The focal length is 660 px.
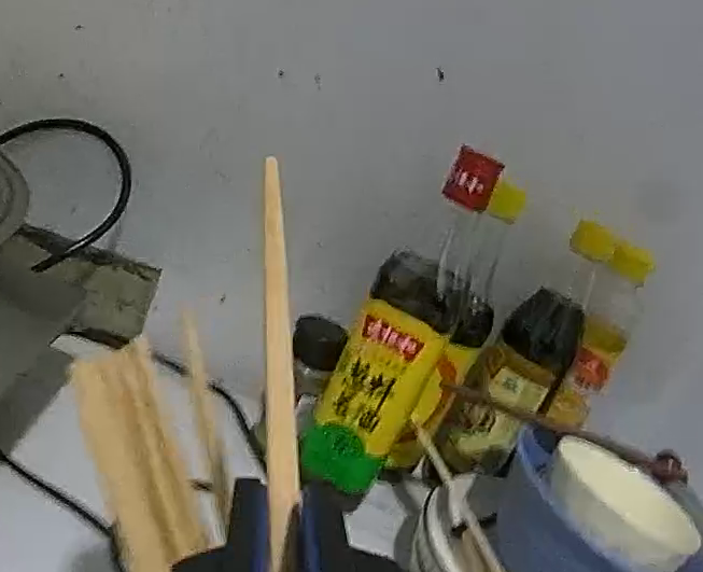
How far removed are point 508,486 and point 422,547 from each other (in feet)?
0.22

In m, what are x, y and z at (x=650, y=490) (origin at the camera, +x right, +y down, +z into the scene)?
(0.221, 0.143, 0.430)

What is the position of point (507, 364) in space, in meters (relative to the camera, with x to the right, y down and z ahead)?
(0.117, 0.057, 0.481)

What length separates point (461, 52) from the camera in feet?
1.56

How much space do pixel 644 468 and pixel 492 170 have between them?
0.27 metres

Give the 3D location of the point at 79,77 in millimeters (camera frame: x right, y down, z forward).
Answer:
(-207, -166, 466)

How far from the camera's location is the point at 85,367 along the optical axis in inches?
6.99

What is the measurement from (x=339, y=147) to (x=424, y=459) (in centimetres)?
26.8

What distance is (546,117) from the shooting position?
1.620 feet

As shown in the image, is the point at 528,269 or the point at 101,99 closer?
the point at 101,99

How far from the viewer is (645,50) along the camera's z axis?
47.5 centimetres

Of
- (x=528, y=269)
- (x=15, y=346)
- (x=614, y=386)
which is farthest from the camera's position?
(x=614, y=386)

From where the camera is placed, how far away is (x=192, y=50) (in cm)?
46.6

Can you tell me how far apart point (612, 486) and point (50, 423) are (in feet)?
1.30

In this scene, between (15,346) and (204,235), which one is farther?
(204,235)

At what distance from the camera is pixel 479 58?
47.8cm

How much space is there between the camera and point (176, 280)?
20.81 inches

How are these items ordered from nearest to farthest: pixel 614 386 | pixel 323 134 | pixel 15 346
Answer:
1. pixel 15 346
2. pixel 323 134
3. pixel 614 386

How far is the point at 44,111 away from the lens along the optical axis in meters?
0.47

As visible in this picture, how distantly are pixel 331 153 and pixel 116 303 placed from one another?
21.4cm

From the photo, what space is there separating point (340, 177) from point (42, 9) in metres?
0.27

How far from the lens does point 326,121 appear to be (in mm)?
490

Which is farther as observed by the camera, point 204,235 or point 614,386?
point 614,386
